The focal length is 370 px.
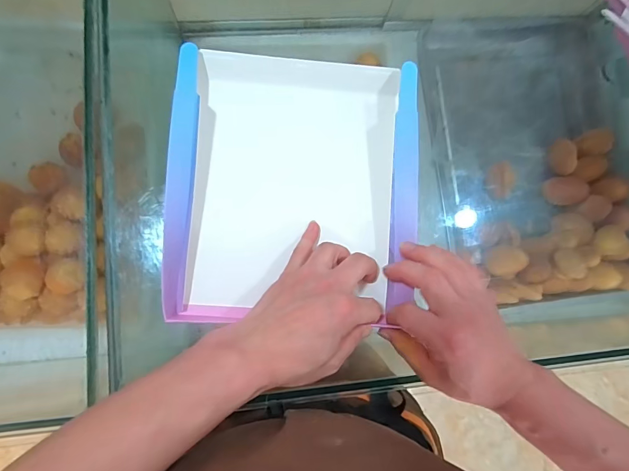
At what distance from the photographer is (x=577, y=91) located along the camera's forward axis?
797mm

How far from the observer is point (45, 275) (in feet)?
1.86

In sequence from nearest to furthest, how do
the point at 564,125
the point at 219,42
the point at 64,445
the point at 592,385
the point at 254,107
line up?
the point at 64,445 < the point at 254,107 < the point at 219,42 < the point at 564,125 < the point at 592,385

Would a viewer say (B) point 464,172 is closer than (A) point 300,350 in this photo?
No

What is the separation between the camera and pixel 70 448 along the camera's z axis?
9.34 inches

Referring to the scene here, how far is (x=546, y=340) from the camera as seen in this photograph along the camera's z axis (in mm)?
698

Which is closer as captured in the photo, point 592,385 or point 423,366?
point 423,366

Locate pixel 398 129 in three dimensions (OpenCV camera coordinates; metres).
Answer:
(0.086, -0.108, 0.379)

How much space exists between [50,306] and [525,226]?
88.4 cm

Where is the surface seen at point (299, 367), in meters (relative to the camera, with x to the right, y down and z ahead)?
(-0.012, 0.101, 0.282)

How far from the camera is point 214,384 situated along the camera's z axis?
255mm

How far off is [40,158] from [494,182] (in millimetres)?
909

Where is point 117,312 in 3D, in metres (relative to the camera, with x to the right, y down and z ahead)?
(-0.194, 0.076, 0.363)

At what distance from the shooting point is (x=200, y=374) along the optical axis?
258mm

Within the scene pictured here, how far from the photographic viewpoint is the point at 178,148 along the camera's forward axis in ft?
1.18

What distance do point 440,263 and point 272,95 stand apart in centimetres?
25.2

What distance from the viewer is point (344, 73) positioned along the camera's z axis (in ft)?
1.33

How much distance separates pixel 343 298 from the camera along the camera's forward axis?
0.30 m

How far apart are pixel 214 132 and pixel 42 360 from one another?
58.8cm

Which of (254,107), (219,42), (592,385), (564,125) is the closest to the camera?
(254,107)

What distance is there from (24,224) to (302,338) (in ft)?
1.66

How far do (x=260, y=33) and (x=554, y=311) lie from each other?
813 millimetres

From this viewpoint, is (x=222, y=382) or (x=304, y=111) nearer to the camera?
(x=222, y=382)
